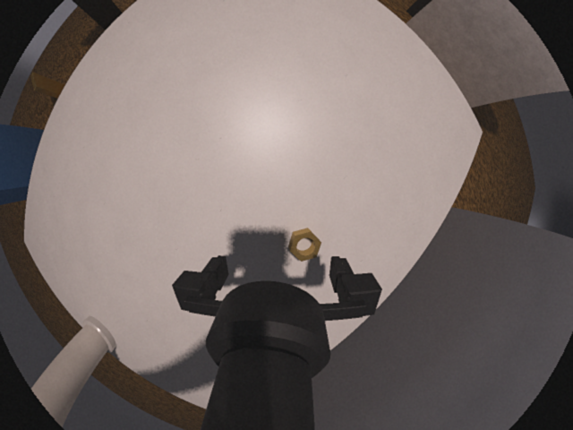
Say the depth of the nut at <307, 252>. (Unit: centimeters) Leave out the unit. -> 22.1
Judging from the image, how far is the nut at <307, 252> from the spot at <372, 268>, in centimeters? Leave out the unit. -> 10.6
I need to know: is the spot at <390, 130> over 53 centimetres from the camera? Write 1 for yes and 0 for no. -> 0
What distance separates the spot at <145, 274> from the camera, in centimeters? Leave out the unit. -> 21.0
Estimate the true distance between the spot at <396, 270> and the spot at <303, 170>. (Unit: centimeters) Leave out the unit. -> 20.5
What's the z-distance of the spot at <372, 268> from the camera, in centimeters? Leave out the unit. -> 24.7
What's the distance to the spot at <361, 121> from the camera position, in centimeters? Leave out the unit. -> 21.0
